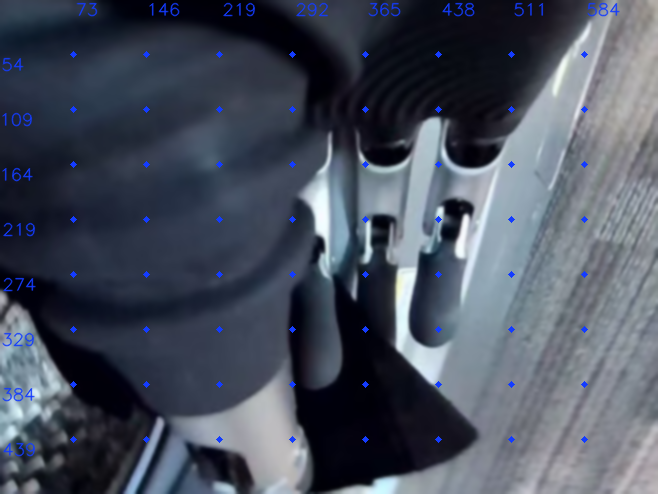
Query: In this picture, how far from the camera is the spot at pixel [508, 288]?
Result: Estimated at 34.9 cm.
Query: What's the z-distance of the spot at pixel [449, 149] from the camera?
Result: The camera is 10.9 cm from the spot at pixel [449, 149].
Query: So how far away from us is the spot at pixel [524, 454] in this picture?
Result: Roughly 35.3 cm.
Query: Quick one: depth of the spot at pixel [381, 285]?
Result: 12.8 cm, roughly.
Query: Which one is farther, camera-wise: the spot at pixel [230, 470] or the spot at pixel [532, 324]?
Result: The spot at pixel [532, 324] is further.
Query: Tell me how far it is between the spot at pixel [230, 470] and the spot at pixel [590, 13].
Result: That's roughly 9.3 cm.
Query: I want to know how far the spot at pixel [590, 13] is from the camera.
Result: The spot at pixel [590, 13] sits about 5.8 cm away.
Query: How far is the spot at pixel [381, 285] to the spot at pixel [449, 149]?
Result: I'd say 4.5 cm.
